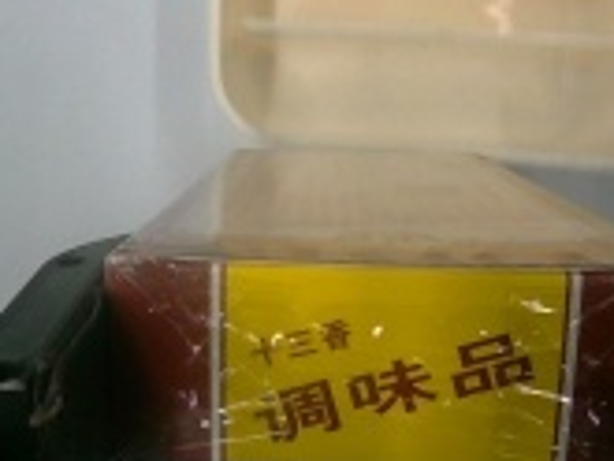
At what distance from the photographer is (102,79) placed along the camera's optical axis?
0.309 meters

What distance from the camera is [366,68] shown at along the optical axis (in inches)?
12.23

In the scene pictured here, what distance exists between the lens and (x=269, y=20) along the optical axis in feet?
1.005

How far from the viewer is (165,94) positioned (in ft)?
1.019

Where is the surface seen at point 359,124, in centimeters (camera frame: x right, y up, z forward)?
(2.0, 4.0, 31.2)

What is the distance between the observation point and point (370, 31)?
30.9cm

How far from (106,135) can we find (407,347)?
0.257 meters

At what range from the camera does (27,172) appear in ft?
1.019

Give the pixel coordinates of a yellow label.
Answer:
[396, 366]

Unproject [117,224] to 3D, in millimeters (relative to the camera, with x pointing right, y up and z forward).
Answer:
(-74, 2, 313)

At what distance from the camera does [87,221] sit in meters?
0.313

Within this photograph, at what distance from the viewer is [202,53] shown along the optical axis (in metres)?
0.310

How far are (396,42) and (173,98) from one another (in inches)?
3.45
